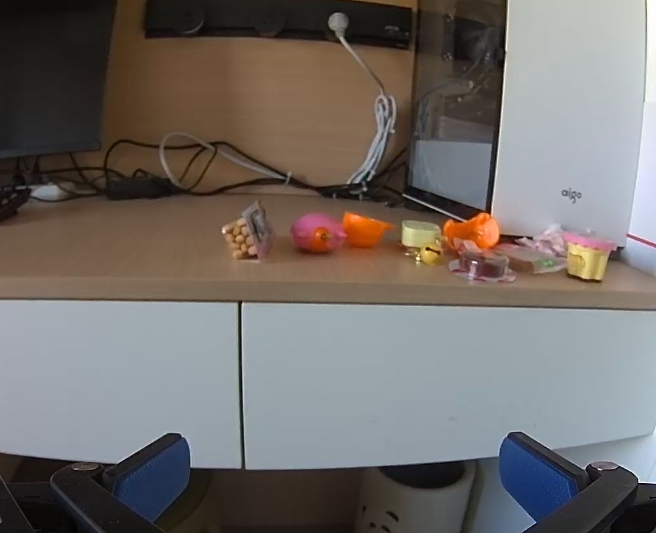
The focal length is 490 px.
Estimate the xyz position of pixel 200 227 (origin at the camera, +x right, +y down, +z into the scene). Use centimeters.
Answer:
(-14.8, -4.8, 56.6)

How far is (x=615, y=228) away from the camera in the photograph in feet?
1.842

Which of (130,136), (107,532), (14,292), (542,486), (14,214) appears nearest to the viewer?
(107,532)

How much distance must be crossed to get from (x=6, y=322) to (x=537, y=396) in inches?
18.80

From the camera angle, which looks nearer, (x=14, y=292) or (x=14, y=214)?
(x=14, y=292)

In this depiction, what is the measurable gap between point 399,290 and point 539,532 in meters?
0.318

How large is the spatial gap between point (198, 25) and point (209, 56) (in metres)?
0.063

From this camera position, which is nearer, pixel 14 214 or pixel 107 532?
pixel 107 532

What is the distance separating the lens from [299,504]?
1.062 metres

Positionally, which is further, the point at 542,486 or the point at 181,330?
the point at 181,330

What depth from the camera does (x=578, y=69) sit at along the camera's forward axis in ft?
1.650

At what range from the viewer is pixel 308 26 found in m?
0.835

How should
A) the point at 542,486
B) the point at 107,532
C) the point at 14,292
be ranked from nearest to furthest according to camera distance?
the point at 107,532, the point at 542,486, the point at 14,292

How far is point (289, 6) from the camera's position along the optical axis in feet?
2.695

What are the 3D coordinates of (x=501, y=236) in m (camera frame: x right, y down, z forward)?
(0.200, -0.038, 0.552)

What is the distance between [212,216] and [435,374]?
0.372 metres

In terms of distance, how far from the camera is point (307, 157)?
90.9 centimetres

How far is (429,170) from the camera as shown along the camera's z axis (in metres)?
0.767

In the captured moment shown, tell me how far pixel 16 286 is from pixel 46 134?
1.589 feet

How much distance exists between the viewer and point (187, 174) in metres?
0.884

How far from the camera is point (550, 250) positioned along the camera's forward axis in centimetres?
50.1

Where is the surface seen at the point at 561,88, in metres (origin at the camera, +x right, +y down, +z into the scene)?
(0.268, -0.216, 0.507)

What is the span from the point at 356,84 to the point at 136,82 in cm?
40.6
